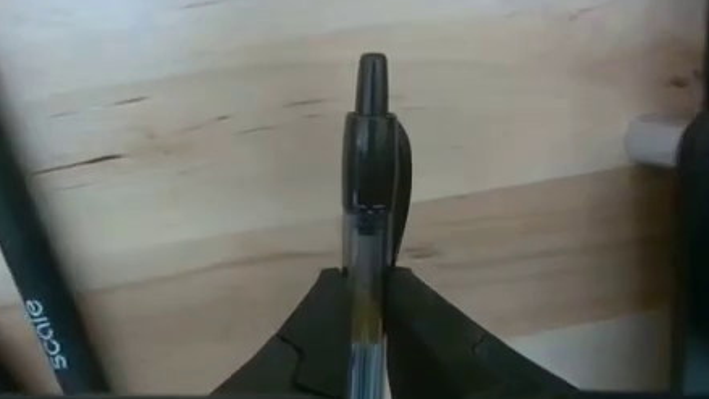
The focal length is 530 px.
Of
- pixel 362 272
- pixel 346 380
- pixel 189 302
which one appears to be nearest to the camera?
pixel 346 380

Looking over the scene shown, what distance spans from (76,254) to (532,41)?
0.121 m

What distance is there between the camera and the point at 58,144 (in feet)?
0.368

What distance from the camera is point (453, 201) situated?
13.5cm

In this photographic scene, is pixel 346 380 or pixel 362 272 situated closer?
pixel 346 380

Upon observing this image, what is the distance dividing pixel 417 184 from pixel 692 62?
0.078m

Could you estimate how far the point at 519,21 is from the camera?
12.9 centimetres

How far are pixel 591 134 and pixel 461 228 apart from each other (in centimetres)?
4.1

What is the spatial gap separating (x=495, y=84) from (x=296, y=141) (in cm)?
5.0

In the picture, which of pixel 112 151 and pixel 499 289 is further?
pixel 499 289

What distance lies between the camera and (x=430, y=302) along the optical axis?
0.088 m

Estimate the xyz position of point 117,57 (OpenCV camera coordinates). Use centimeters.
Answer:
(-5.2, -3.1, 11.1)

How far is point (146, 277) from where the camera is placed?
123 millimetres

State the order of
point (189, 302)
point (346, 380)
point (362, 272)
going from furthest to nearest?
point (189, 302) > point (362, 272) > point (346, 380)

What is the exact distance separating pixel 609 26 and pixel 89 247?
0.137 m

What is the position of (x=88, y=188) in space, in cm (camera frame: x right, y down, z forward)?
(-6.1, -0.3, 11.6)

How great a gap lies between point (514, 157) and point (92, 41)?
10.4cm

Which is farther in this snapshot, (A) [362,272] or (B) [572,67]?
(B) [572,67]

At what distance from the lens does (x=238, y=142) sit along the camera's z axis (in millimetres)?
121

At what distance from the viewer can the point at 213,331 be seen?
0.130 metres

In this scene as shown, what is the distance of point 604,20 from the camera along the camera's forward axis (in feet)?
0.437

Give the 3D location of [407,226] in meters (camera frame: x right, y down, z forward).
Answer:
(0.013, 0.007, 0.134)

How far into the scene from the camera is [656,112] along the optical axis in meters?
0.142
